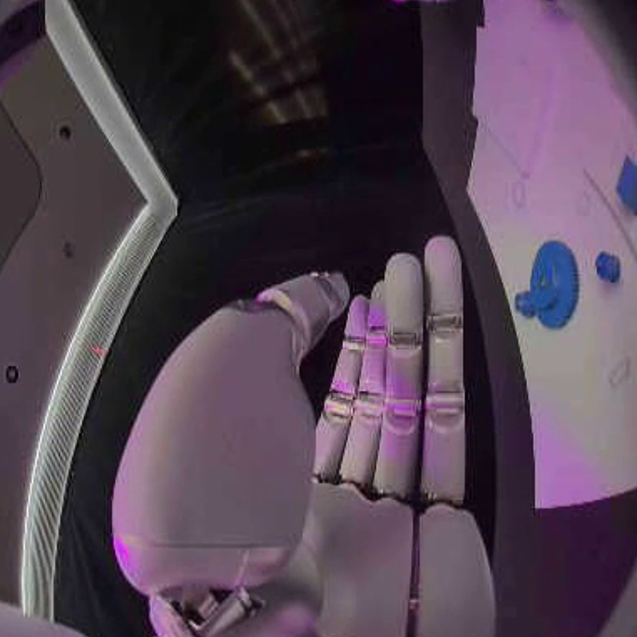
From the look of it, the spot at (131,241) is 120.0 centimetres from the camera.
From the look of it, the spot at (122,226) is 117.5 centimetres from the camera.
Of the two, the spot at (151,159) and the spot at (99,360), the one nearest the camera is the spot at (99,360).
In camera coordinates, the spot at (116,285) has a depth of 107.9 centimetres.
A string stretched from the spot at (99,360) to the spot at (122,226) would measure 77.3 centimetres.
The spot at (107,266) is at a depth of 106.0 centimetres.
The spot at (114,184) appears at a camera distance of 112.8 centimetres.
